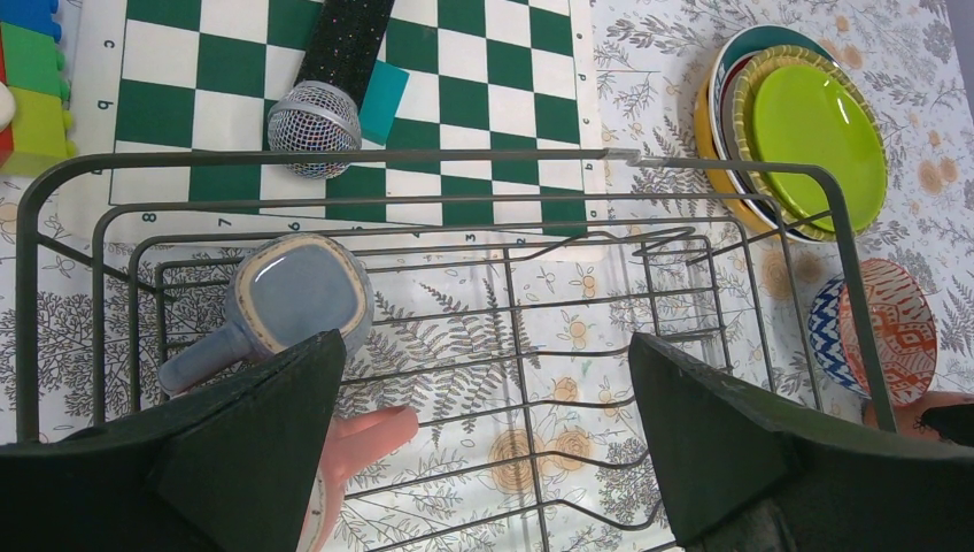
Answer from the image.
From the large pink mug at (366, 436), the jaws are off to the right as seen in the photo.
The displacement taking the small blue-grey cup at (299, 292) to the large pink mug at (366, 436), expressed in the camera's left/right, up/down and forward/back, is 0.9 in to the right, 2.2 in down and 0.4 in forward.
